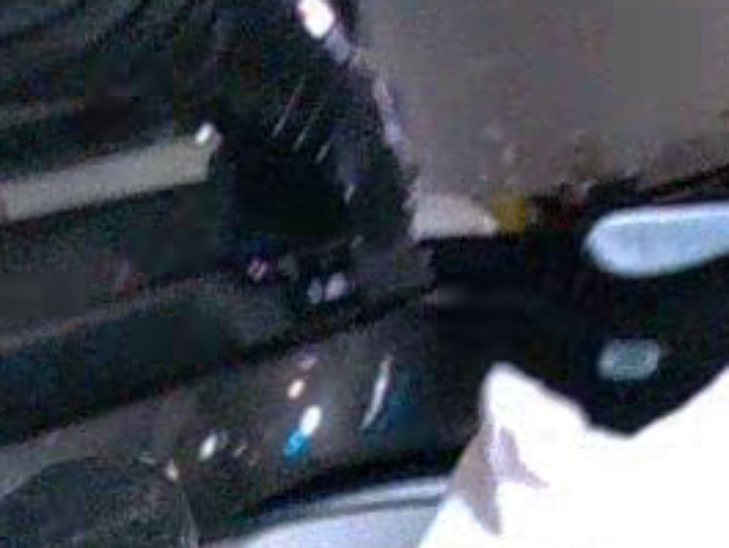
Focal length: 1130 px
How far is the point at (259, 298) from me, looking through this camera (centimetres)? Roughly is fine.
About 59 cm.

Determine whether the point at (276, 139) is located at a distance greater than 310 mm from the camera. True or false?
True.

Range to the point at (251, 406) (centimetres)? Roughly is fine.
About 59 cm.

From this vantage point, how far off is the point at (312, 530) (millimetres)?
About 633 mm.

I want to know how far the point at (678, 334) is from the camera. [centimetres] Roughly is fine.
About 48 cm.

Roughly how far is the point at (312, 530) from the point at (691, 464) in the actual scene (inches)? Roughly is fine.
About 16 in.

